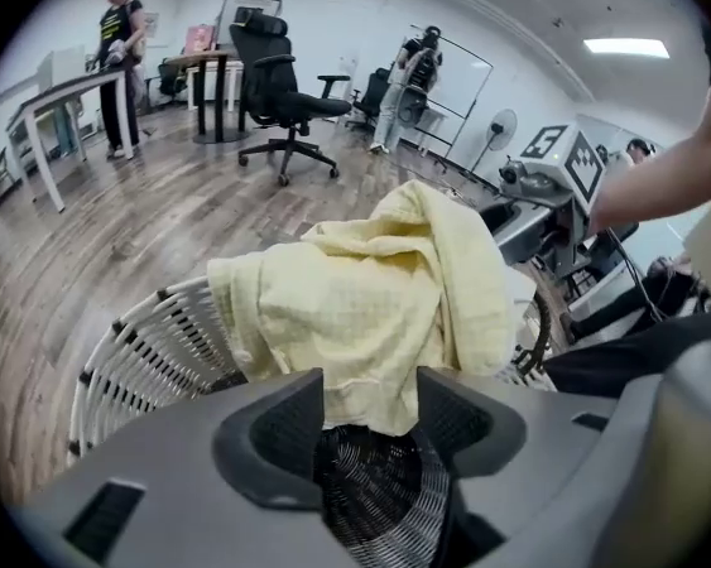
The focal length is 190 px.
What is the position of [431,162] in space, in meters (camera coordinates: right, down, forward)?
(1.186, -1.946, 2.569)

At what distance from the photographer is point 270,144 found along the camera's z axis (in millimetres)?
999

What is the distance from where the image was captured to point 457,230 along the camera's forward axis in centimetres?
10.5

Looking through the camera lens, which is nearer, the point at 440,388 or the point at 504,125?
the point at 440,388

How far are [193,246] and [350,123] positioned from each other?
10.682 ft

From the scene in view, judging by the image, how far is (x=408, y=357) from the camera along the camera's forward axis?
0.332 feet

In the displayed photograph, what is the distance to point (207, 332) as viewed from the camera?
0.140 m

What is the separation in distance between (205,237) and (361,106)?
9.801 feet

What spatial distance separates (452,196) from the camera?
5.427ft

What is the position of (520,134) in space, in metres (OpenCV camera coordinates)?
(3.010, -2.770, 2.195)

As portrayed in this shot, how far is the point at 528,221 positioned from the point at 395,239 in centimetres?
10.6

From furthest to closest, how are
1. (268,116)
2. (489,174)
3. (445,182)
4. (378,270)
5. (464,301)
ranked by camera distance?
(489,174)
(445,182)
(268,116)
(378,270)
(464,301)

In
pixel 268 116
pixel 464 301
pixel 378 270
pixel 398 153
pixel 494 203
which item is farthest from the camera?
pixel 398 153

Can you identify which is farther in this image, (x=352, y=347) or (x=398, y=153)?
(x=398, y=153)

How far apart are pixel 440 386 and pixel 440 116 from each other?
3.527m

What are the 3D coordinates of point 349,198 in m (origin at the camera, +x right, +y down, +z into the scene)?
(-0.040, -0.496, 1.049)

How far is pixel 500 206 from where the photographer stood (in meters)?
0.164

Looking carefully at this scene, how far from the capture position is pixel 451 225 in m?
0.107

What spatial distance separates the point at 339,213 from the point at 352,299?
0.894 m

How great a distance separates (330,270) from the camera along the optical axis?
0.124m

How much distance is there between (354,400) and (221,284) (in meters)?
0.120

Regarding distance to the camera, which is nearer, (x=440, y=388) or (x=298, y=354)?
(x=440, y=388)

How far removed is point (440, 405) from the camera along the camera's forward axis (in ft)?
0.238
